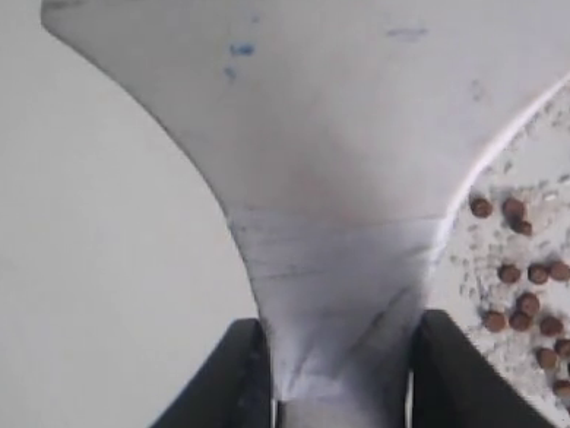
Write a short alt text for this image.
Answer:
A pale, flared object held between dark gripper fingers above a light surface, with small round brown pieces scattered at the right.
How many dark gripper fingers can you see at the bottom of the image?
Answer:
There are two dark gripper fingers.
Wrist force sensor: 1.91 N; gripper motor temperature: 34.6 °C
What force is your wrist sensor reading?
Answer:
My wrist force sensor reads 1.91 N.
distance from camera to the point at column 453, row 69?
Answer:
Maybe 102 mm.
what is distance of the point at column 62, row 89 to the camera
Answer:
It's 257 mm away.
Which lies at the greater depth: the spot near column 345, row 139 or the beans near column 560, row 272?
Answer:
The beans are farther.
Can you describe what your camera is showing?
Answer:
My gripper is holding a whitish object that widens toward the top and has a few blue marks on it, while small brown pieces lie on a pale surface to the right.
